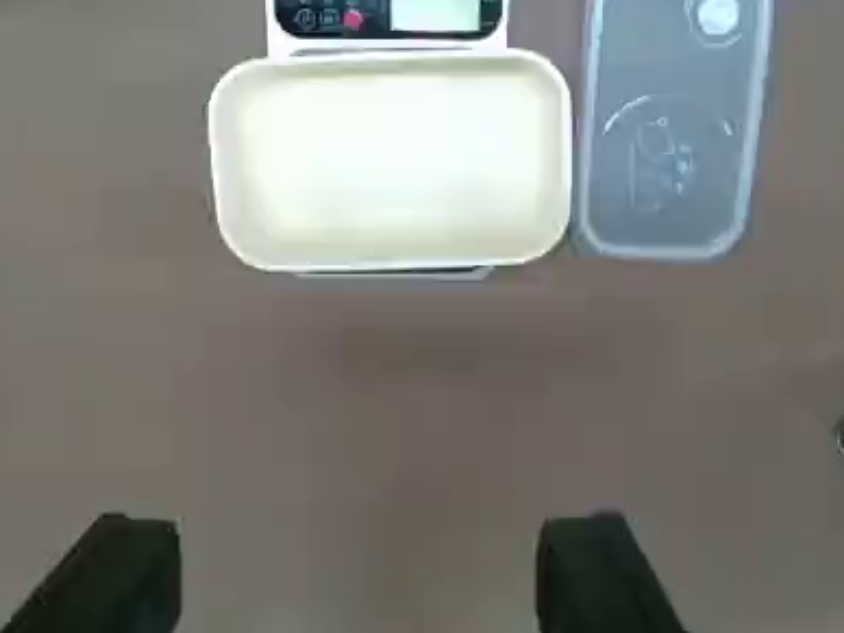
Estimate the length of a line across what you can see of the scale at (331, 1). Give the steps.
Actual span ~ 14.8 cm
Edge pixels: (266, 4), (507, 4)
Span in the image = 507 - 266 = 241 px
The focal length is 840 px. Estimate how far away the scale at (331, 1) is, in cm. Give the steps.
Depth = focal length * actual span / span in the image = 840 * 14.8 / 241 = 51.6 cm
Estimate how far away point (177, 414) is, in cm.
60.7
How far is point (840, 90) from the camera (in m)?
0.535
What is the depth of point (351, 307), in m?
0.583
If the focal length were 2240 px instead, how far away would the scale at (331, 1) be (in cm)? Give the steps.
Depth = focal length * actual span / span in the image = 2240 * 14.8 / 241 = 137.6 cm
